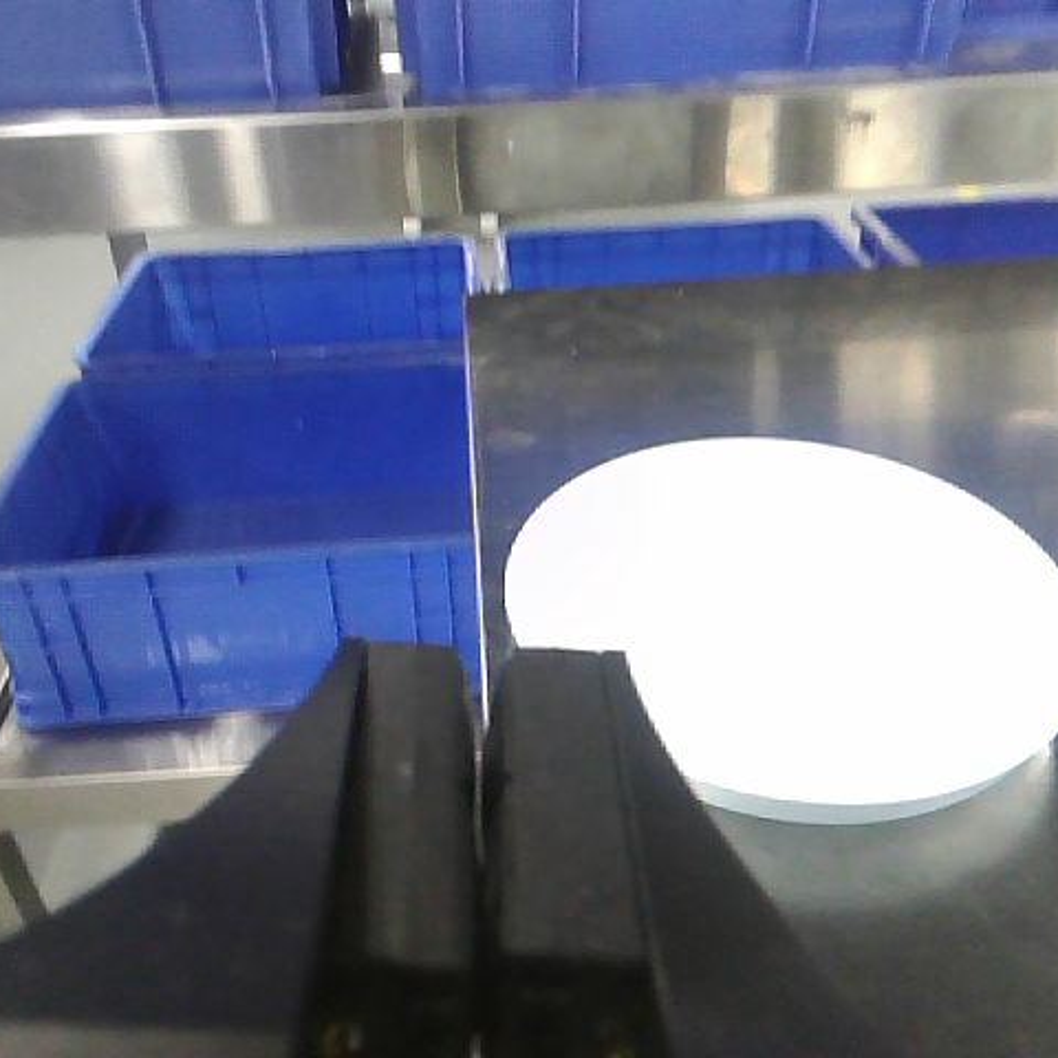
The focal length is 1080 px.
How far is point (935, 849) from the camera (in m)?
0.30
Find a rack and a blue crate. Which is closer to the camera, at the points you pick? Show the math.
Rack: pixel (757, 153), depth ≈ 59.1 cm
Blue crate: pixel (763, 247), depth ≈ 129.8 cm
Comparison: 59.1 < 129.8
Closer to the camera: rack
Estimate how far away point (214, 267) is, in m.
1.44
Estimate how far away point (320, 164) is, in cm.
59.1
